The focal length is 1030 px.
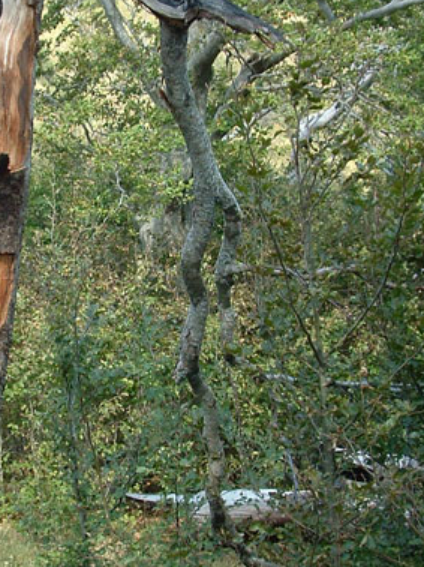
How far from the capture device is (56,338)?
19.5 ft

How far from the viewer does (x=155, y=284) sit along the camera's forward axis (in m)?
10.00

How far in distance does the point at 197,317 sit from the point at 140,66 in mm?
11425

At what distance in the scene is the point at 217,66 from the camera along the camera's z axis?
71.3 feet

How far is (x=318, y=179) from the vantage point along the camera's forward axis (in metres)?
4.63

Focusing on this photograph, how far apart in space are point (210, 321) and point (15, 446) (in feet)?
10.4

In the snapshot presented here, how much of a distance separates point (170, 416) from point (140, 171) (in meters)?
9.21

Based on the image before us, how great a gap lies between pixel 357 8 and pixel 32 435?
30.6 ft

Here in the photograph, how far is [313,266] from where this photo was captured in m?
4.39

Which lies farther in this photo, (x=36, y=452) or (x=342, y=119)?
(x=36, y=452)

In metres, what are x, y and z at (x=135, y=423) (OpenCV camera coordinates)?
(-0.48, 0.87, 6.38)

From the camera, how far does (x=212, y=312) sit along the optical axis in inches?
389

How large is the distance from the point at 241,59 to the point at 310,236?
955mm

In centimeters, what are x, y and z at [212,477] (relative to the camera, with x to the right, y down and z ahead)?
(0, 90, 476)

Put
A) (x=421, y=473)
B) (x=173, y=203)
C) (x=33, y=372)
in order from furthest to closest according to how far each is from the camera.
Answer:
1. (x=173, y=203)
2. (x=33, y=372)
3. (x=421, y=473)

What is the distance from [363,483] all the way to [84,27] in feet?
51.2

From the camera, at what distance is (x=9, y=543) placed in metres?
8.13

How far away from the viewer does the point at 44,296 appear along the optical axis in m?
6.90

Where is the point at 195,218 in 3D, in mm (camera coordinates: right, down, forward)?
(-73, -284, 4491)

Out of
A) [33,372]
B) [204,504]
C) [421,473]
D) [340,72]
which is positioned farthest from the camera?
[340,72]

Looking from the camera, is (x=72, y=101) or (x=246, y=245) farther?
(x=72, y=101)

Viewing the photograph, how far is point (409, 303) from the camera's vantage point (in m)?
4.63

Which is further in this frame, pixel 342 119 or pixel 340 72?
pixel 340 72
